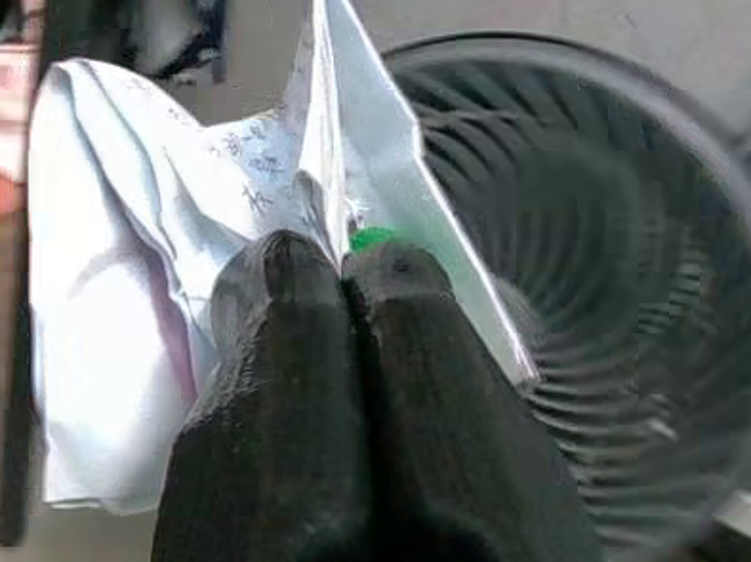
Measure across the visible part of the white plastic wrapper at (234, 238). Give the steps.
Actual span: about 6.7 cm
Endpoints: (33, 309), (427, 172)
Span in the image = sqrt((427 - 33)^2 + (309 - 172)^2) = 417 px
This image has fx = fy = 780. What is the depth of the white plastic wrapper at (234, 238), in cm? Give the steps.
Depth = focal length * actual span / span in the image = 780 * 6.7 / 417 = 12.5 cm
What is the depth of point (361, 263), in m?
0.10
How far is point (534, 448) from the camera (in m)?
0.06
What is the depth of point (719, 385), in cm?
31.7
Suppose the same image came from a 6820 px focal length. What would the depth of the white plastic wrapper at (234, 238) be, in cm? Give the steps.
Depth = focal length * actual span / span in the image = 6820 * 6.7 / 417 = 109.6 cm
